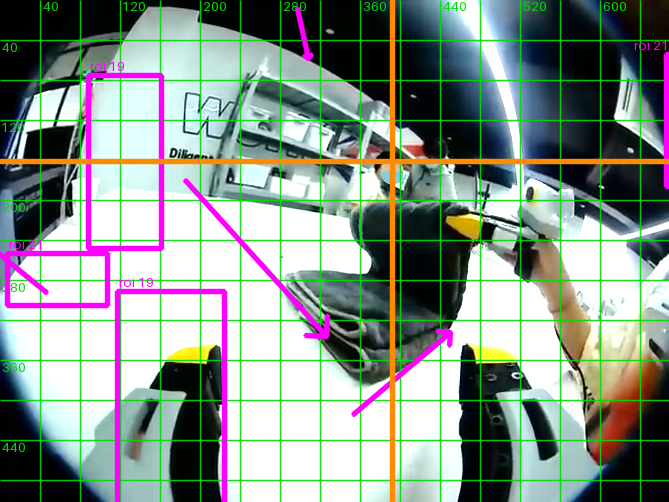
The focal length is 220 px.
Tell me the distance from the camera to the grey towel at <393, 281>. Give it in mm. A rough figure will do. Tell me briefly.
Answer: I'd say 325 millimetres.
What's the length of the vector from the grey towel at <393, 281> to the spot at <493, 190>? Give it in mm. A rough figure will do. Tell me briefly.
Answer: Around 6165 millimetres, point to point.
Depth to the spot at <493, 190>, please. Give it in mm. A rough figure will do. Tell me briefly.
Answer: Estimated at 4689 millimetres.
